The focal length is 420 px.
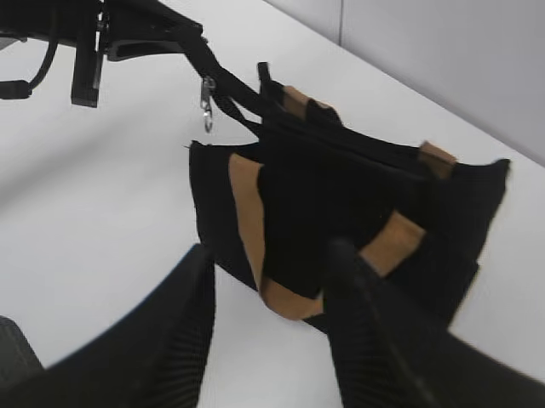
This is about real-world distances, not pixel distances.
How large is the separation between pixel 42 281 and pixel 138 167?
0.177m

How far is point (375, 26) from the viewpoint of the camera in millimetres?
588

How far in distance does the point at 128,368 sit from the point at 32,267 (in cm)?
50.7

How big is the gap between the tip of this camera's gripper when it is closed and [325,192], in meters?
0.190

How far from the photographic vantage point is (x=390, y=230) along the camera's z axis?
28.2 centimetres

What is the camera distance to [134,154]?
569 mm

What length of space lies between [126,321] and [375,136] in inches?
19.99

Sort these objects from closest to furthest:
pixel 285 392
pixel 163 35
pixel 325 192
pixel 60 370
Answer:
pixel 60 370
pixel 325 192
pixel 163 35
pixel 285 392

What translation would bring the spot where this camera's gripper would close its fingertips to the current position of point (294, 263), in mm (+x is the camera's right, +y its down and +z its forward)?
(19, 40, 245)

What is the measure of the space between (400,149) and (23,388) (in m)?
0.300

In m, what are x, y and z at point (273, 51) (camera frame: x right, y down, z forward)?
(-0.001, -0.214, 0.654)

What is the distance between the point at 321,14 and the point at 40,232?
0.503m

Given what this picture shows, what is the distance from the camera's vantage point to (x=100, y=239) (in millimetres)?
505

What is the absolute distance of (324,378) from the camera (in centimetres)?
40.1

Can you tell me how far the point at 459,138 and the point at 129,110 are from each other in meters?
0.455

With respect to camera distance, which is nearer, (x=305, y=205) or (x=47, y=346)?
(x=305, y=205)

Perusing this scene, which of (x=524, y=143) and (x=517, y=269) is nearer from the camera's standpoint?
(x=517, y=269)

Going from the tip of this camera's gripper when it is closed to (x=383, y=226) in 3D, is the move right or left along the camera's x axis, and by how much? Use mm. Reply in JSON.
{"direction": "right", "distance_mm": 76}

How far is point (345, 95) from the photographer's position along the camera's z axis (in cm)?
59.3

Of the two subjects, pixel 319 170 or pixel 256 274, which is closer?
pixel 319 170

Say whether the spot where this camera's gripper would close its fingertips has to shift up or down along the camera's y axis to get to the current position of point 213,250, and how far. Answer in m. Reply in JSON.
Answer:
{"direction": "down", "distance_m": 0.040}

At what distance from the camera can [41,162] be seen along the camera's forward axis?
574 millimetres

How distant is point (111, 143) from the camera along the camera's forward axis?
58.2 cm

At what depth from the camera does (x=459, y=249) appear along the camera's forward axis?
0.884 ft

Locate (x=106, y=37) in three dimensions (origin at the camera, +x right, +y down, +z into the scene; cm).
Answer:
(-14.3, -12.9, 36.0)

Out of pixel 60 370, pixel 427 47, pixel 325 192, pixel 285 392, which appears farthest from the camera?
pixel 427 47

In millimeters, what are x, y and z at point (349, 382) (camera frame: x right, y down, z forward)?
(17, 44, 95)
